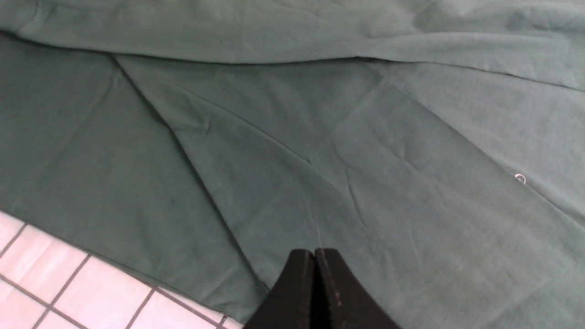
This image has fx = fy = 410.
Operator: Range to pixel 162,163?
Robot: 11.8 inches
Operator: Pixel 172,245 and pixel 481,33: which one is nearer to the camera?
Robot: pixel 172,245
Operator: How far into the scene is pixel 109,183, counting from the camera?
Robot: 11.4 inches
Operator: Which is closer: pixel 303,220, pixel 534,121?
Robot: pixel 303,220
